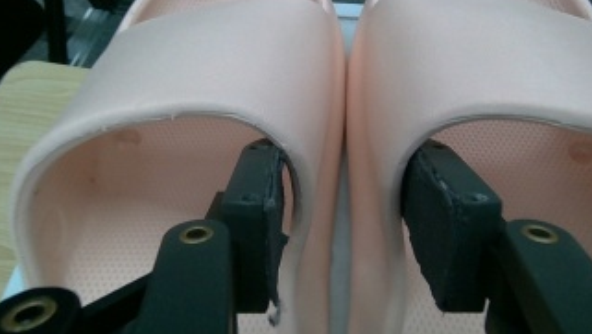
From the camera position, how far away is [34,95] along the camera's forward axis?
0.428m

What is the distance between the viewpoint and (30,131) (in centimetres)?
40.6

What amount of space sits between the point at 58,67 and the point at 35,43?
1073 mm

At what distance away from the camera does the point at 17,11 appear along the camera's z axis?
120.3 cm

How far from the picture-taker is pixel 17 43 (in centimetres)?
123.1

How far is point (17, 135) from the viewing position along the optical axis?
0.407m

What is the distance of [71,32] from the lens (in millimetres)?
1377

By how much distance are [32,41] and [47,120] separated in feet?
3.610

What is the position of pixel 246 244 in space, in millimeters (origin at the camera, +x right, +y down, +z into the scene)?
(-9, 14, 76)

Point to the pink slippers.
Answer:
(225,65)

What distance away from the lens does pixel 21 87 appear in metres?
0.436

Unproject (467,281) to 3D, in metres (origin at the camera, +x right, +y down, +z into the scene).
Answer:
(0.033, 0.022, 0.076)

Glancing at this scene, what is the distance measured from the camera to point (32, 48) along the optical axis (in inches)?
51.33

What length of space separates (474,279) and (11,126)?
470 millimetres
